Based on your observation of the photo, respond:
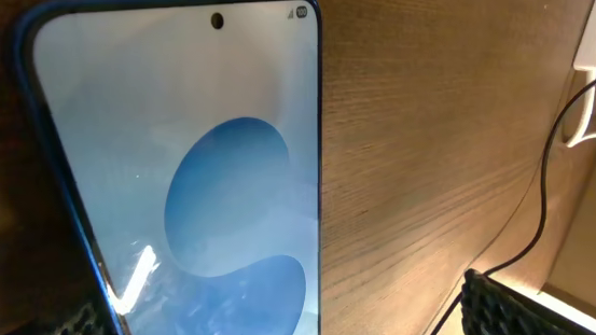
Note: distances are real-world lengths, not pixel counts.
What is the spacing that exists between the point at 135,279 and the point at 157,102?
1.79 inches

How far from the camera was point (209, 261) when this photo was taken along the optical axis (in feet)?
0.34

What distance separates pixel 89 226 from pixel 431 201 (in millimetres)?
187

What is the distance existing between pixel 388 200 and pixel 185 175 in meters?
0.12

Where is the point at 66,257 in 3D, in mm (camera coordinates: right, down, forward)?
(-56, 22, 84)

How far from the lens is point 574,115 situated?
1.266 ft

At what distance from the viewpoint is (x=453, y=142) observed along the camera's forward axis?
0.683 ft

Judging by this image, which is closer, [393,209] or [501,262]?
[393,209]

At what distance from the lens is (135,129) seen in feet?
0.26

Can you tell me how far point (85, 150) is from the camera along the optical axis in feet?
0.24

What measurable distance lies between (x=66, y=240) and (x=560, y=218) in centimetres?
73.9

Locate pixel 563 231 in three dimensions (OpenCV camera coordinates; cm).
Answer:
(52.6, 12.6, 68.3)

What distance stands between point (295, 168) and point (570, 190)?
65.0 centimetres

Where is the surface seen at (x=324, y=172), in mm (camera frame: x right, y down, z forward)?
(11, 2, 139)

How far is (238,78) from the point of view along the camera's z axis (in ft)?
0.30

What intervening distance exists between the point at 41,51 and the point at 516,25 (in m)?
0.25

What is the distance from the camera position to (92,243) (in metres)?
0.08

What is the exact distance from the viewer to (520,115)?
0.899 feet

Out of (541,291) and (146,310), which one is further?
(541,291)

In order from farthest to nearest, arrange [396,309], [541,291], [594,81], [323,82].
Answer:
[541,291] > [594,81] > [396,309] > [323,82]

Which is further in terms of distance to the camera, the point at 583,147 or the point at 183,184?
the point at 583,147

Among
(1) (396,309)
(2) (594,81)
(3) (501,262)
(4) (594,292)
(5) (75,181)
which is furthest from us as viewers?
(4) (594,292)

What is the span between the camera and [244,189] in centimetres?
10.3
